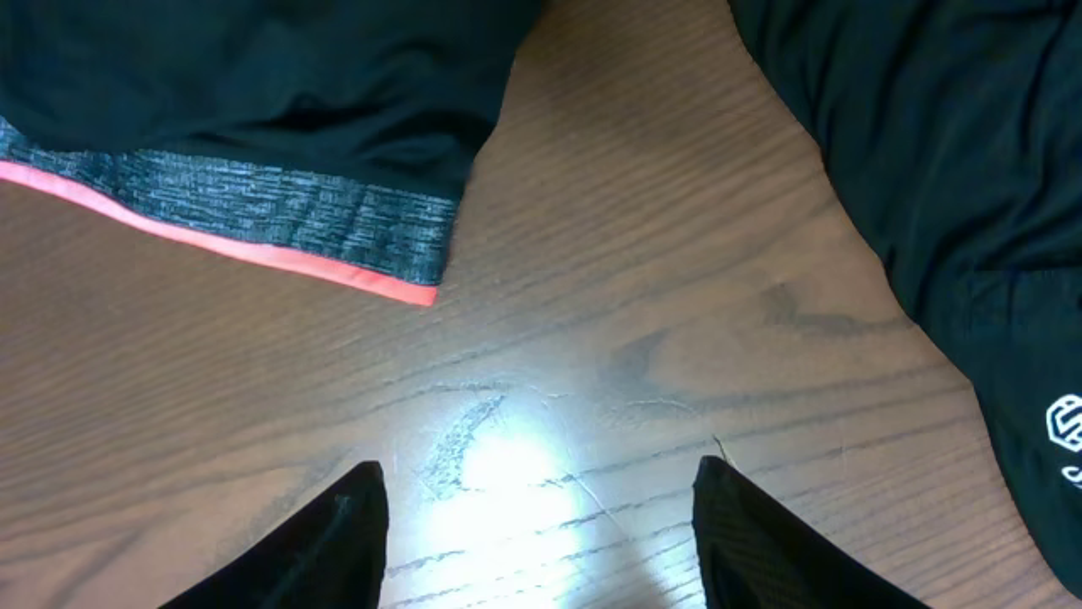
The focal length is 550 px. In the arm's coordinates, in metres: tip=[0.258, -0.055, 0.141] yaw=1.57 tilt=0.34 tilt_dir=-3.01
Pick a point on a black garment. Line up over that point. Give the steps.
Black garment: at (947, 202)
Spot straight below the gripper: (552, 348)
Gap right in the image ≈ 0.162 m
Gap up in the image ≈ 0.066 m
Image right, in the arm's axes = (cos(yaw), sin(yaw)) = (cos(1.57), sin(1.57)) = (0.001, 1.000)
Image up, in the arm's axes = (-sin(yaw), cos(yaw)) = (-1.000, 0.001)
Move = gap right · image right + gap up · image up = 0.162 · (0.001, 1.000) + 0.066 · (-1.000, 0.001) = (-0.066, 0.162) m
New position = tip + move = (0.258, -0.055) + (-0.066, 0.162) = (0.192, 0.107) m
Length of the move = √((-0.066)² + 0.162²) = 0.175 m
Lined up before the move (within 0.02 m)? 0.175 ≥ 0.02, so no
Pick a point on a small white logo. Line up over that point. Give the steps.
Small white logo: at (1067, 422)
Spot straight below the gripper: (552, 348)
Gap right in the image ≈ 0.216 m
Gap up in the image ≈ -0.025 m
Image right, in the arm's axes = (cos(yaw), sin(yaw)) = (cos(1.57), sin(1.57)) = (0.001, 1.000)
Image up, in the arm's axes = (-sin(yaw), cos(yaw)) = (-1.000, 0.001)
Move = gap right · image right + gap up · image up = 0.216 · (0.001, 1.000) + (-0.025) · (-1.000, 0.001) = (0.025, 0.216) m
New position = tip + move = (0.258, -0.055) + (0.025, 0.216) = (0.283, 0.161) m
Length of the move = √(0.025² + 0.216²) = 0.217 m
Lined up before the move (within 0.02 m)? 0.217 ≥ 0.02, so no
